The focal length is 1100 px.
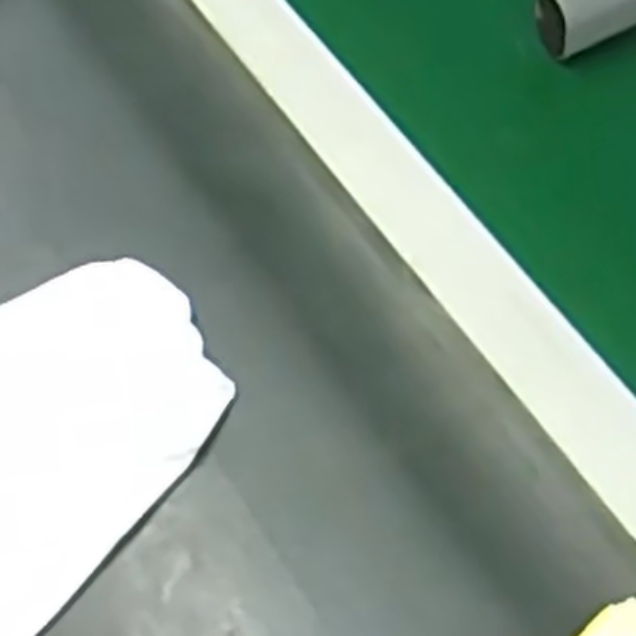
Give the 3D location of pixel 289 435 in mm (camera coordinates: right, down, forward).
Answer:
(-10, 41, 389)

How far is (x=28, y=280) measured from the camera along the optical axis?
419mm

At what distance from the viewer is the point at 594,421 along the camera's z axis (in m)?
0.373

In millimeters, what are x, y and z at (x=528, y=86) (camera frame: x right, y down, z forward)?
(95, -104, 493)

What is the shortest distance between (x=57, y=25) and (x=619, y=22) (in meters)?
0.244

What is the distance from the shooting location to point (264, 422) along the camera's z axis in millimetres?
392

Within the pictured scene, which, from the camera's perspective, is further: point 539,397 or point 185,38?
point 185,38

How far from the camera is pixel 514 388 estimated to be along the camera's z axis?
14.97 inches

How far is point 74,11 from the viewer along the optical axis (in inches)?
19.75

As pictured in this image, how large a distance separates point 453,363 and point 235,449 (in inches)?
3.25

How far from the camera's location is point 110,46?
488 millimetres

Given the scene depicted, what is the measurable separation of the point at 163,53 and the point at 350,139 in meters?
0.097

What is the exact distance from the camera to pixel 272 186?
0.434 metres

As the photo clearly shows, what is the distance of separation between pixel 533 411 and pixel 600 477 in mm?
32

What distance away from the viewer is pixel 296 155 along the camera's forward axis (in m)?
0.444

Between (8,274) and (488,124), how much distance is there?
0.222 meters

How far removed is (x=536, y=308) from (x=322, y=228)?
8.7 cm

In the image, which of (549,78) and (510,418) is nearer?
(510,418)

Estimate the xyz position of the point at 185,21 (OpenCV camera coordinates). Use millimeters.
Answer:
(-57, -129, 490)

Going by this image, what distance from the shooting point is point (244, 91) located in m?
0.461

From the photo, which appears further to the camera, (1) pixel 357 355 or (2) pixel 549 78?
(2) pixel 549 78
